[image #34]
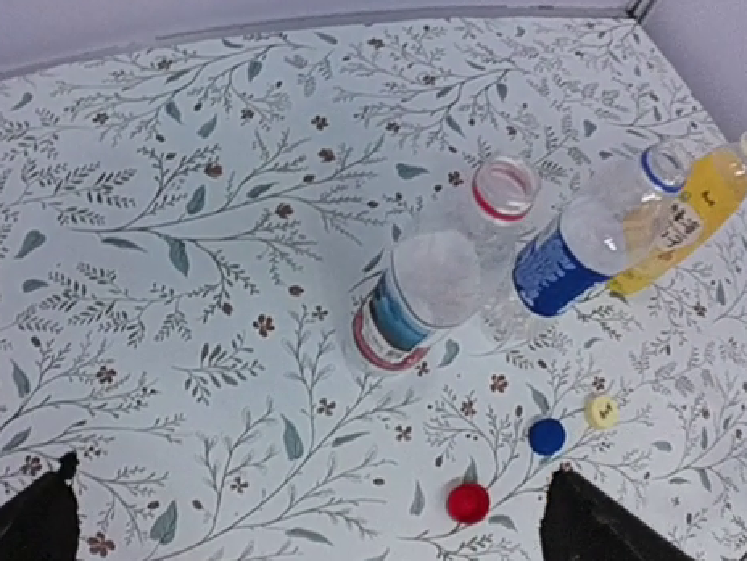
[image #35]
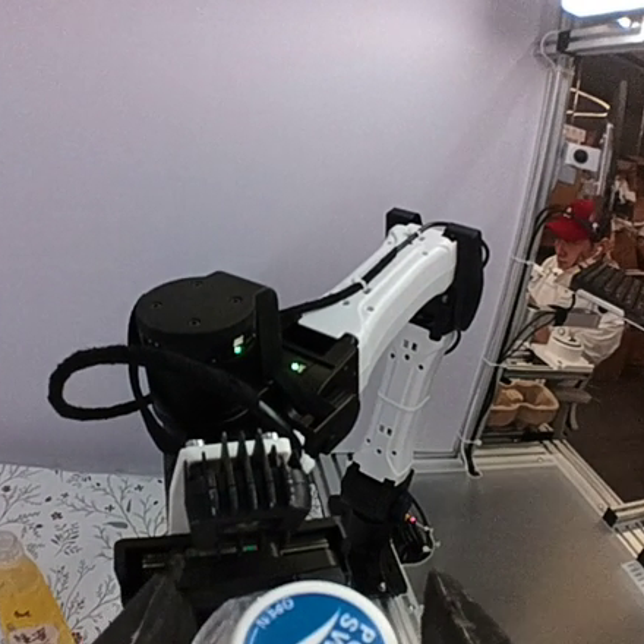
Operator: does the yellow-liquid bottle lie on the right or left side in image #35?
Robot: left
